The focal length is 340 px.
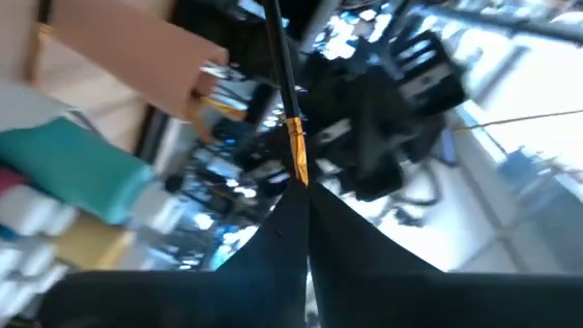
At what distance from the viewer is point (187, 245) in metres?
4.890

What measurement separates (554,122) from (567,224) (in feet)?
3.191

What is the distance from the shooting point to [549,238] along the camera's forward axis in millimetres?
2924

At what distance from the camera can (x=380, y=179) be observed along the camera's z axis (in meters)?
0.297

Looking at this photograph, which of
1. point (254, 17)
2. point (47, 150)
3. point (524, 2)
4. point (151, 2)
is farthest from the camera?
point (524, 2)

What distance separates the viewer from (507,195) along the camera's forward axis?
3.393 meters

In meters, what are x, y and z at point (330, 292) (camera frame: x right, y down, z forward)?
(0.009, 0.028, 0.074)

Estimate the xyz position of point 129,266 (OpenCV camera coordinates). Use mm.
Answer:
(-134, 85, 272)

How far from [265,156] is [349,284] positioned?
0.736ft

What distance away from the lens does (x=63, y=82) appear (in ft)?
1.039

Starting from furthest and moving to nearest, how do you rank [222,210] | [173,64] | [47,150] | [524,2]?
[222,210] > [524,2] > [173,64] > [47,150]

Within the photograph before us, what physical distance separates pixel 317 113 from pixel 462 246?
4.020 metres

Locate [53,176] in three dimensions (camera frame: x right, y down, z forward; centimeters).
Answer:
(-15.7, 0.8, 21.4)

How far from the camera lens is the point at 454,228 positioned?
386.8 cm

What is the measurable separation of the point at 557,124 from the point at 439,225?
61.82 inches

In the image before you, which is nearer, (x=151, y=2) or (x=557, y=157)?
(x=151, y=2)

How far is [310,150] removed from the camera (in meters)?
0.265

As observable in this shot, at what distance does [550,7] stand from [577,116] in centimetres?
117.3

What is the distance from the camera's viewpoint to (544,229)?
2.985 meters

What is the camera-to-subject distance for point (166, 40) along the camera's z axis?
0.840 feet

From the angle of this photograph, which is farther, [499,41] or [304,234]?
[499,41]

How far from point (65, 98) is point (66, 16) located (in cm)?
10.3
